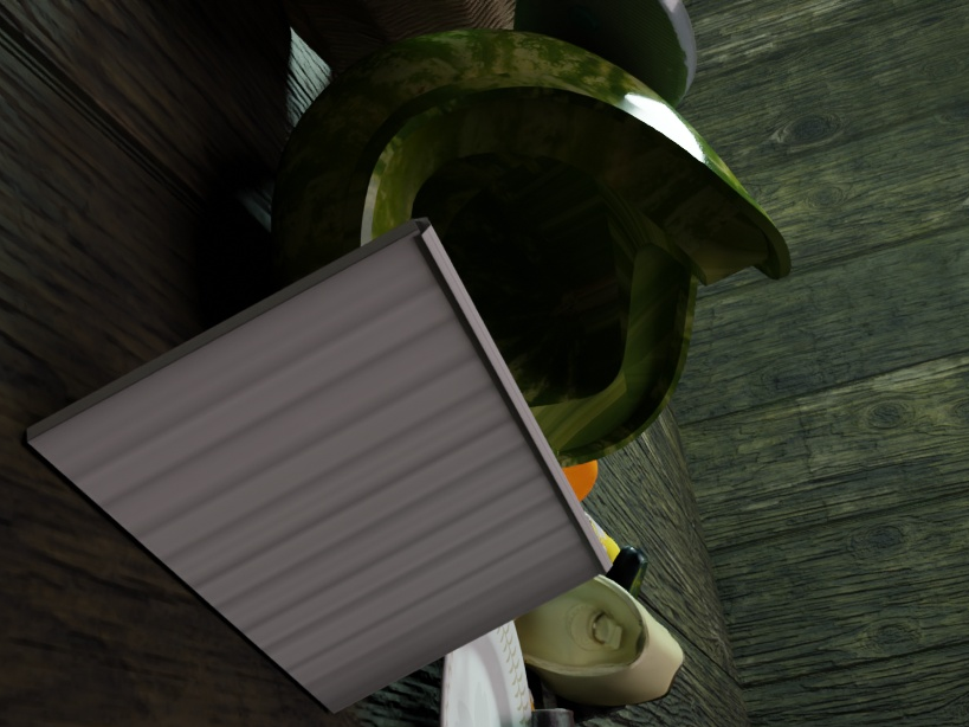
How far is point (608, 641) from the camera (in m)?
0.76
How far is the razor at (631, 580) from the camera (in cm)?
90.1
